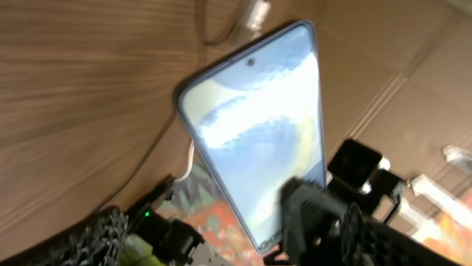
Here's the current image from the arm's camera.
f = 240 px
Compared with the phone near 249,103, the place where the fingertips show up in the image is lower.
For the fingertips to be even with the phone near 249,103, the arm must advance 4.0 cm.
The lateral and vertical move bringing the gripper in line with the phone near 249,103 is 0.7 cm to the right and 3.4 cm up.
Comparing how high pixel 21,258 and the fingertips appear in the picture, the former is lower.
